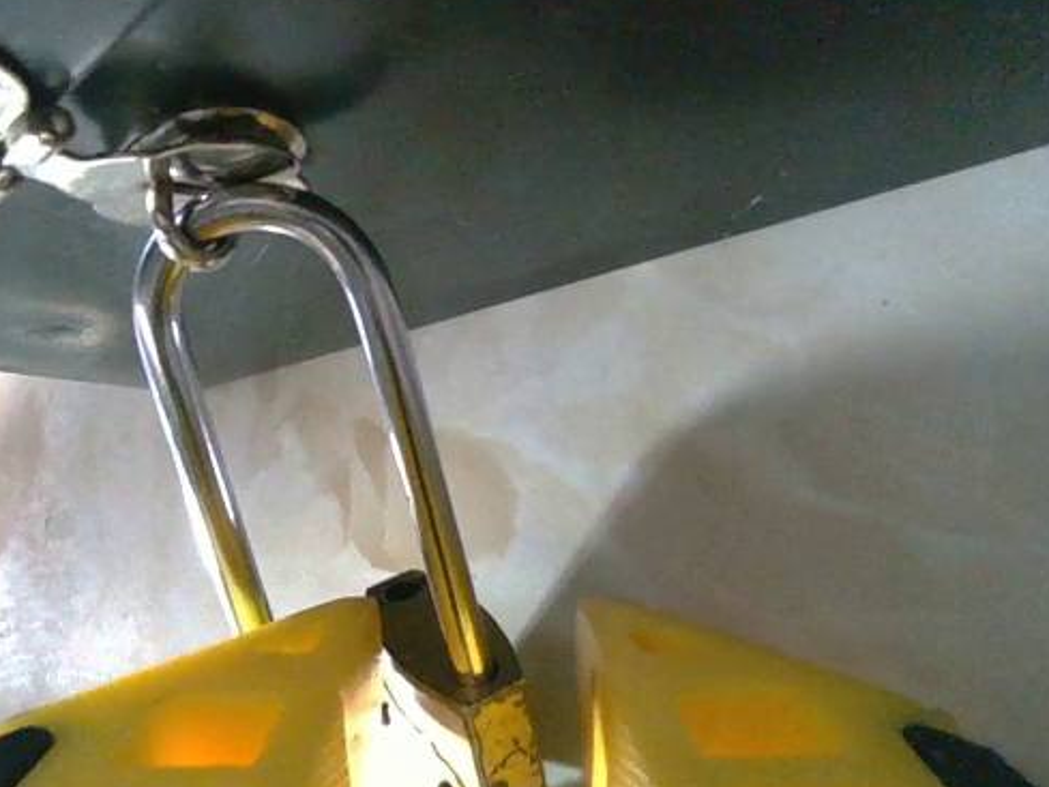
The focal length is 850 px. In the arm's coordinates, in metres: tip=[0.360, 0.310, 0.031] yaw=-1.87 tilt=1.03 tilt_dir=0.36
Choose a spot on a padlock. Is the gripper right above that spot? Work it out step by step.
Padlock: at (442, 743)
Spot straight below the gripper: (480, 640)
Offset right in the picture ≈ -0.005 m
Offset up in the picture ≈ -0.011 m
Picture right, in the arm's axes = (cos(yaw), sin(yaw)) = (cos(-1.87), sin(-1.87)) = (-0.295, -0.956)
Picture up, in the arm's axes = (-sin(yaw), cos(yaw)) = (0.956, -0.295)
Move = offset right × picture right + offset up × picture up = -0.005 × (-0.295, -0.956) + (-0.011) × (0.956, -0.295) = (-0.009, 0.008) m
Goal = tip + move = (0.360, 0.310) + (-0.009, 0.008) = (0.351, 0.318) m
Length of the move = √((-0.009)² + 0.008²) = 0.012 m
Lined up (within 0.02 m)? 0.012 < 0.02, so yes
